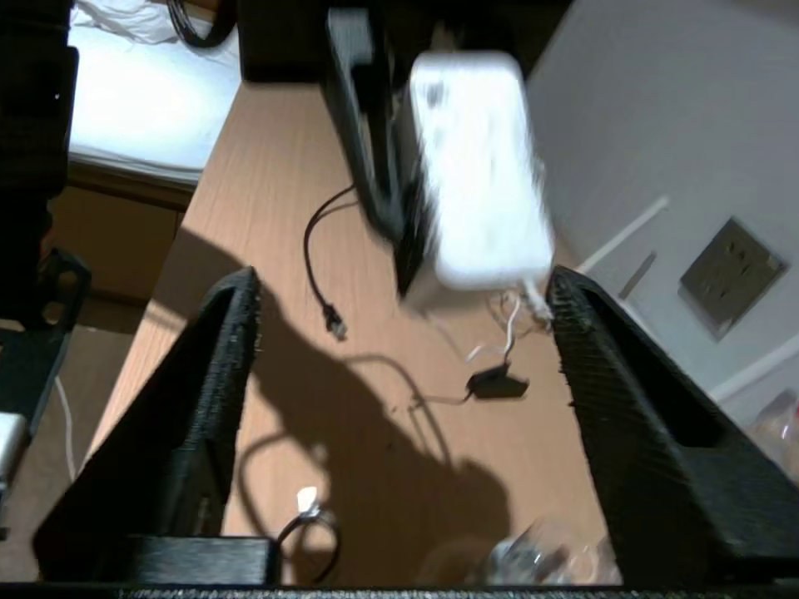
Pushing the grey wall socket seen at 733,275 to the adapter seen at 483,175 moves it, in depth from the camera, closer
Considering only the image's vertical axis, the way the adapter seen at 483,175 lies from the black clip seen at 498,383 is up.
The horizontal direction the black clip seen at 498,383 must move in the image to reach the grey wall socket seen at 733,275 is right.
The black clip seen at 498,383 is the target; the vertical direction the grey wall socket seen at 733,275 needs to travel in the image is down.
The grey wall socket seen at 733,275, compared to the adapter seen at 483,175, appears on the right side in the image.
